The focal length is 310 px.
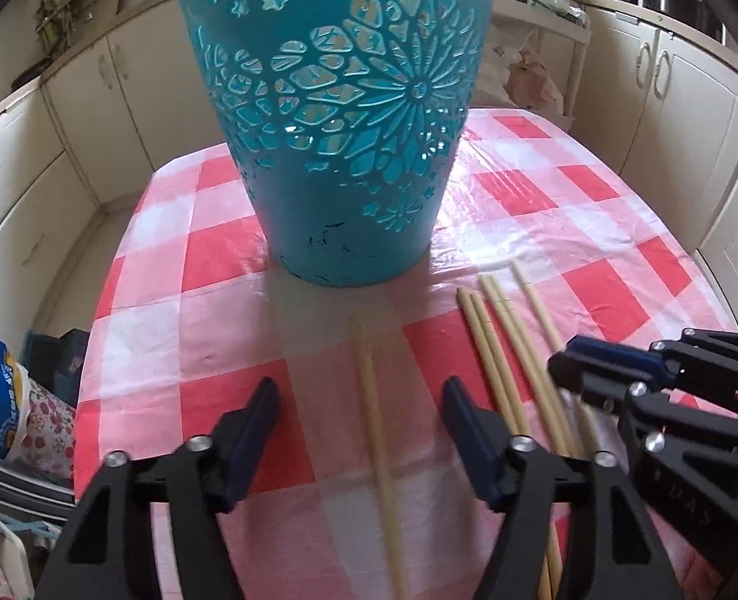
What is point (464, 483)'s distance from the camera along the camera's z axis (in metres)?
0.101

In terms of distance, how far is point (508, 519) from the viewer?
5.0cm

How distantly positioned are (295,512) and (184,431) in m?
0.061

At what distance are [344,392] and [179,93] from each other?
106.3 cm

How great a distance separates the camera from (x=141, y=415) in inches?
4.40

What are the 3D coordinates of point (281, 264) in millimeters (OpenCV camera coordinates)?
(-49, -20, 166)

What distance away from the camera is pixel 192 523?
4.4 cm

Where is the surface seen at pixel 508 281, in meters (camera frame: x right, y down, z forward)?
(0.079, -0.010, 0.162)

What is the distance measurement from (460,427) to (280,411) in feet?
0.236

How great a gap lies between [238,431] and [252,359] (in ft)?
0.182

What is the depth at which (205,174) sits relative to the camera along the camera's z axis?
234 millimetres

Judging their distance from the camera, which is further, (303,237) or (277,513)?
(303,237)

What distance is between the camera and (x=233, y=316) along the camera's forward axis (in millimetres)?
148

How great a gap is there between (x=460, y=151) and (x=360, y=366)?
22.1 centimetres

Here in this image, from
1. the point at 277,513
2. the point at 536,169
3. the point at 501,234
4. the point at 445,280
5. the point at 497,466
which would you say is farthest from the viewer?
the point at 536,169

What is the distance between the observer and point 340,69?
6.8cm

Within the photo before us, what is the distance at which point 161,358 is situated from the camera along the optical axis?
0.131 m

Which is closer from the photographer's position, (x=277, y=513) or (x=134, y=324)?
(x=277, y=513)

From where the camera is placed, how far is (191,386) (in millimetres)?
124

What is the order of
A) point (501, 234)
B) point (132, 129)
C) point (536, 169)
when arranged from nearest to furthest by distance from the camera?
point (501, 234), point (536, 169), point (132, 129)

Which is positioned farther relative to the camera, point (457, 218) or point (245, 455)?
point (457, 218)

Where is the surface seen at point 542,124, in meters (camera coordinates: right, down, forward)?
(0.229, -0.229, 0.309)

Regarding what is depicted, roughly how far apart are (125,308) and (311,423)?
14.0cm
